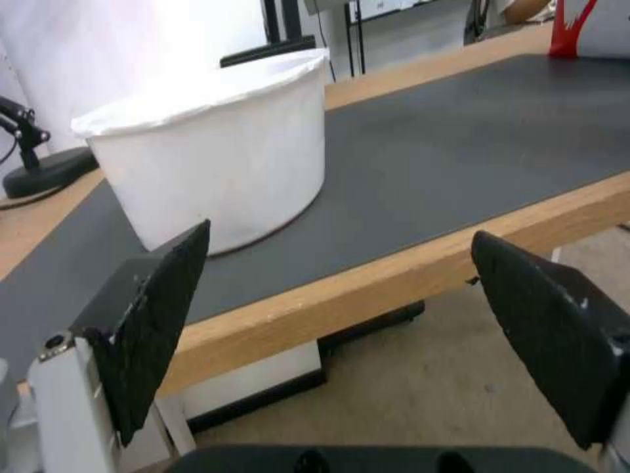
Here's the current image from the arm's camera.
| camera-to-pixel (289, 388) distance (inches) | 44.7 |
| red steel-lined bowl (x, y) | Not visible |
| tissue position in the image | No tissue in this image |
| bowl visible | True |
